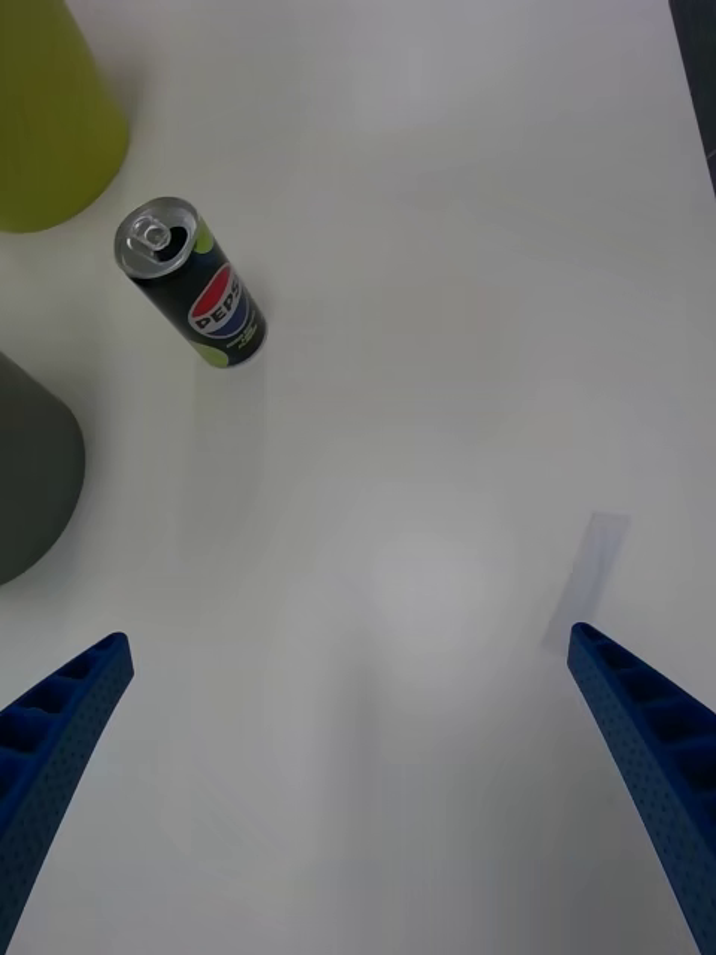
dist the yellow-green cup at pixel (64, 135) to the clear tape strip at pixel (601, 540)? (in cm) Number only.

47.7

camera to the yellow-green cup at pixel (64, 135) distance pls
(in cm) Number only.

43.9

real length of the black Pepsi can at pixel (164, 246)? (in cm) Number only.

11.0

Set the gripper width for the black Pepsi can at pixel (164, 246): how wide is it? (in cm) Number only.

4.9

